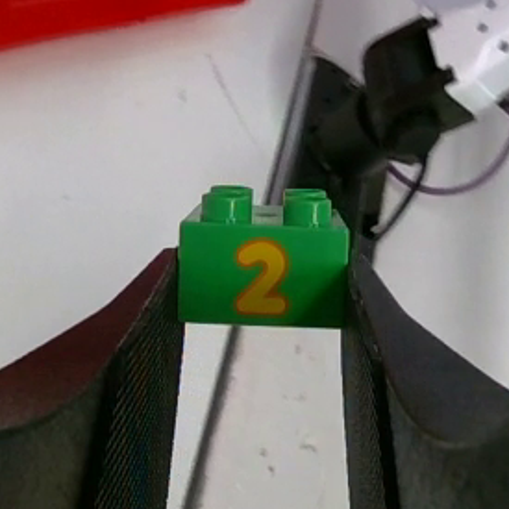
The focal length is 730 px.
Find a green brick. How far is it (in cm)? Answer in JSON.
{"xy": [261, 265], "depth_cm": 13.7}
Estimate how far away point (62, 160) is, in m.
0.46
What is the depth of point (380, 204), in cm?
64.0
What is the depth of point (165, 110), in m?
0.54
